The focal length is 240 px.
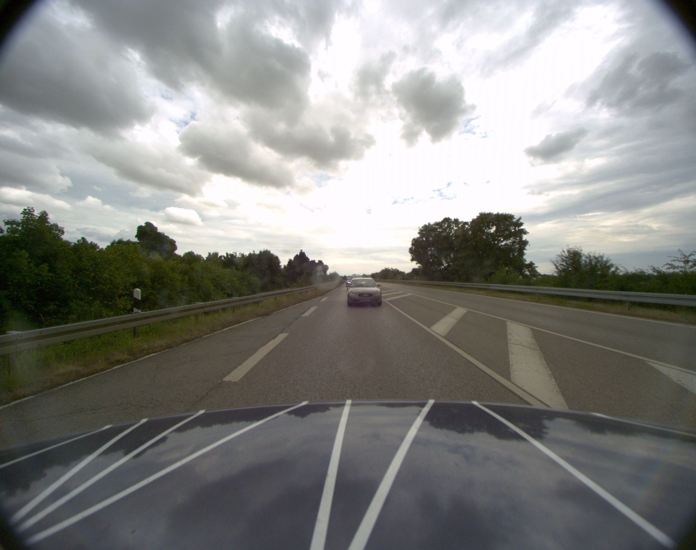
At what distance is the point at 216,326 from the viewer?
7.74 meters

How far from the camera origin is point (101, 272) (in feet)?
42.5

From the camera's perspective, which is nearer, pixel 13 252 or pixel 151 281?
pixel 13 252

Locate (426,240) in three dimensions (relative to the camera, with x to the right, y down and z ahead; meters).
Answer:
(12.13, -5.91, 38.63)

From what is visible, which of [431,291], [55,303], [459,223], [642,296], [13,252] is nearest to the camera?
[642,296]

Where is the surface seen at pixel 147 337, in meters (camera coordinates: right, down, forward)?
(-5.20, 1.53, 6.29)

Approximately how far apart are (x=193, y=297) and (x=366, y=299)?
15.7 meters

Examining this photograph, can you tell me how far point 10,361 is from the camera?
3777 mm

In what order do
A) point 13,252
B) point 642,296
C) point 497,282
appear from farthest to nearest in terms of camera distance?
1. point 497,282
2. point 13,252
3. point 642,296

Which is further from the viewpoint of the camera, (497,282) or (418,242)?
(418,242)

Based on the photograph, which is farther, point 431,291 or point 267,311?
point 431,291

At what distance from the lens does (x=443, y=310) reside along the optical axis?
11.1 m

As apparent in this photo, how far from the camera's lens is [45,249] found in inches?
460

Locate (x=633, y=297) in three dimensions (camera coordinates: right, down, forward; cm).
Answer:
(963, 67, 829)

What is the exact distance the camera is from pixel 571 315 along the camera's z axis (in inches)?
348

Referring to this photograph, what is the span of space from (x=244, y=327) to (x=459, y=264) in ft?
83.2

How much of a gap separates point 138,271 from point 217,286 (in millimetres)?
8389

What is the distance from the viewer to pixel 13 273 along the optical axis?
35.9 ft

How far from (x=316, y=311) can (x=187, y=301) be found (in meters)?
13.7

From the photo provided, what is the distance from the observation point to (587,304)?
11.6 meters

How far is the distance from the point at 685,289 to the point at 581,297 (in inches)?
102

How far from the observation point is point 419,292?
2223 centimetres

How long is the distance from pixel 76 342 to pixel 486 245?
2953 centimetres
